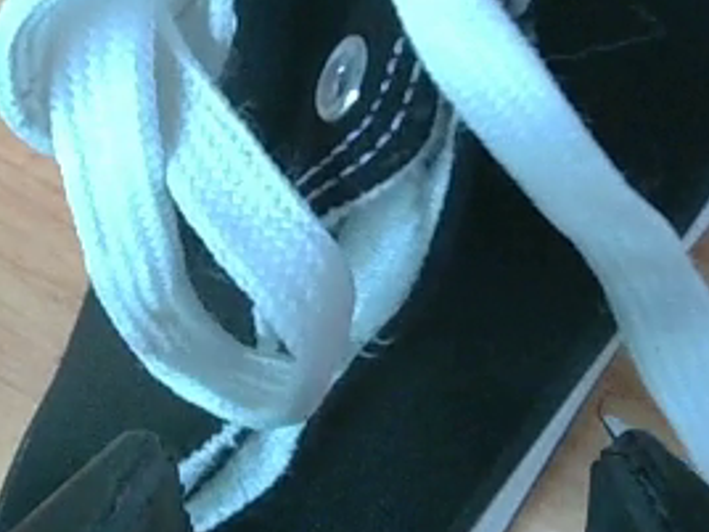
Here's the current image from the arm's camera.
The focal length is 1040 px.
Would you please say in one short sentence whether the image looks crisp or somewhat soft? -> The image looks somewhat soft and lacks fine detail.
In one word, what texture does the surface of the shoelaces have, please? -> Woven
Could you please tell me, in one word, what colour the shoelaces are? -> White
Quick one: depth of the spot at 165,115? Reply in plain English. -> 9.6 centimeters or so.
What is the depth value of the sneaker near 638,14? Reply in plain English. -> About 12.1 centimeters from the camera.
